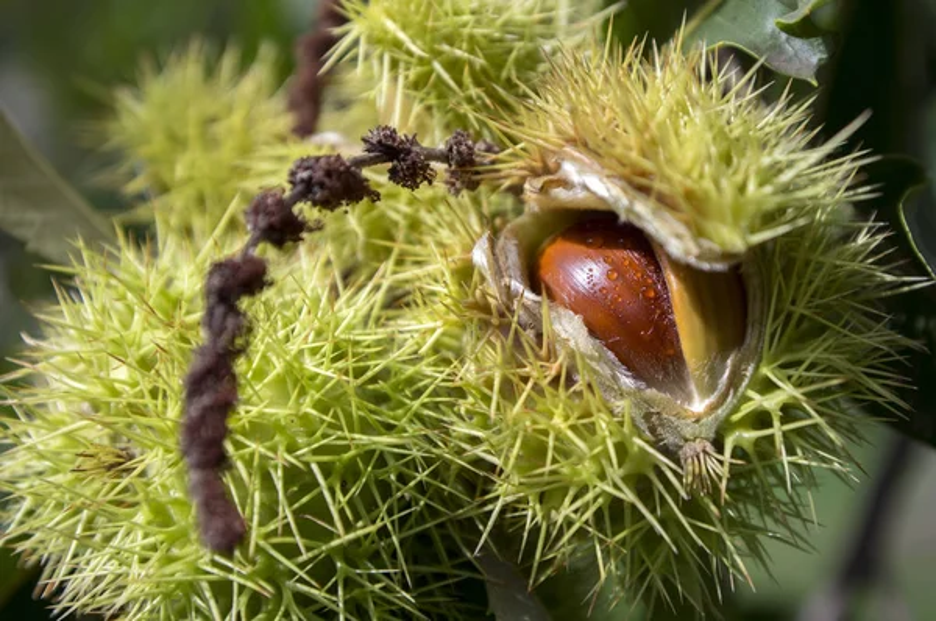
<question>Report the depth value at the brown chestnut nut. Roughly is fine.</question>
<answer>18 centimetres</answer>
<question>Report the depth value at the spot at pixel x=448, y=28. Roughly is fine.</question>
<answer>19 centimetres</answer>
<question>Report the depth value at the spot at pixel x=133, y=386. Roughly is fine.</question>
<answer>18 centimetres</answer>
